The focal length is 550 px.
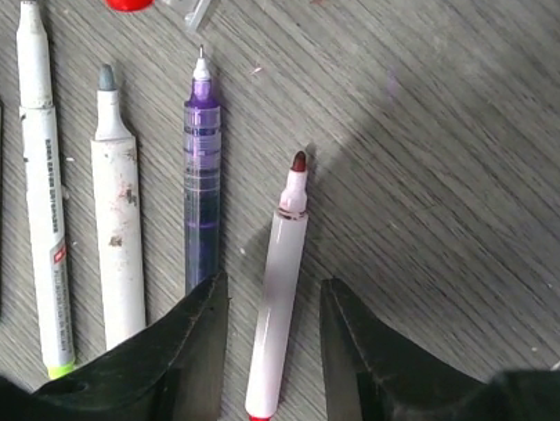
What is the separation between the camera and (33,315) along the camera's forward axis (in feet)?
0.664

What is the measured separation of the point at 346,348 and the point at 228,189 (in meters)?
0.070

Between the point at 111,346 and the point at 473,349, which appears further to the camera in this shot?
the point at 111,346

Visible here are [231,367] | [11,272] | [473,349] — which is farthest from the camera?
[11,272]

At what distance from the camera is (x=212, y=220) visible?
0.491ft

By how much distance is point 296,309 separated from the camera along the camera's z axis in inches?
6.19

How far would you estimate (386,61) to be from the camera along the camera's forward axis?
0.125 m

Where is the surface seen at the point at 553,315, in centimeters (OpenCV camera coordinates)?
(6.6, 2.5, 13.0)

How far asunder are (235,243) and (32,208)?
2.65 inches

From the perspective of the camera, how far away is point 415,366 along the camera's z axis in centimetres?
8.4

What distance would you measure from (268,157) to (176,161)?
2.9 centimetres

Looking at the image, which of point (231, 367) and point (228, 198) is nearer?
point (228, 198)

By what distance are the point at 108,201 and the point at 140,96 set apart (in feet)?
0.103

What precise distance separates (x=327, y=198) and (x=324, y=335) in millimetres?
35

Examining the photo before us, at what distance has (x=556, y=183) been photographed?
12.0cm

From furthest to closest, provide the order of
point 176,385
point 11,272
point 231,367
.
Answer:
point 11,272
point 231,367
point 176,385

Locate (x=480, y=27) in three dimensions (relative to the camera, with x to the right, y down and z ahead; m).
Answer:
(0.043, -0.039, 0.116)

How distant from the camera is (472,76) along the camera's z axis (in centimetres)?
11.9

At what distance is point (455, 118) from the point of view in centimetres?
12.4

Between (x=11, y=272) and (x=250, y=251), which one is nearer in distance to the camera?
(x=250, y=251)

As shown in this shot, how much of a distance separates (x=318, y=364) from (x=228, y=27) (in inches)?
3.85

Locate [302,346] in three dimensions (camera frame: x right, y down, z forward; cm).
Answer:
(0.7, 4.1, 16.1)

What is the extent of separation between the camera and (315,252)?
0.148m
